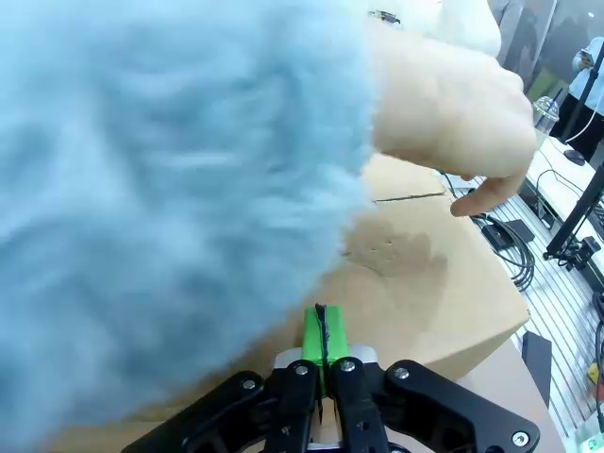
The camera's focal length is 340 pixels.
[INFO] sensor-to-pixel (494, 28) distance: 46.4 cm.
[INFO] pixel (465, 380) distance from lens: 26.1 cm.
[INFO] measured depth of pixel (400, 385): 9.1 cm.
[INFO] pixel (581, 147) depth beyond pixel (524, 114): 99.7 cm.
[INFO] pixel (564, 142) or pixel (360, 296) nearer camera: Pixel (360, 296).
